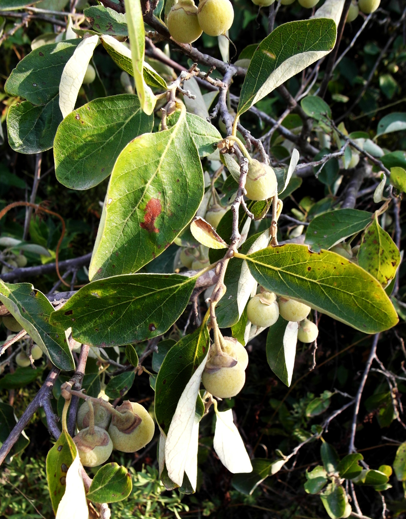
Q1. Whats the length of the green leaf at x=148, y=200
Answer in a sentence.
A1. In the real world, the longest dimension of the green leaf at x=148, y=200 is about 49 millimetres.

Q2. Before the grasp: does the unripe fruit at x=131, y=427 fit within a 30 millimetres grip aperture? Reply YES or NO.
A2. YES.

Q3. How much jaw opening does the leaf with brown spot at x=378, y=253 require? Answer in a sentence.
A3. The real-world width of the leaf with brown spot at x=378, y=253 is close to 16 millimetres.

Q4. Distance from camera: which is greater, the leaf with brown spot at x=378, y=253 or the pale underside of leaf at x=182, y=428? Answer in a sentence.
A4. Of the leaf with brown spot at x=378, y=253 and the pale underside of leaf at x=182, y=428, the more distant from the viewpoint is the leaf with brown spot.

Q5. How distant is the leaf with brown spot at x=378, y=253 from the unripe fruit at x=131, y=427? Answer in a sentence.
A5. Taking depth into account, the unripe fruit at x=131, y=427 and the leaf with brown spot at x=378, y=253 are 115 millimetres apart.

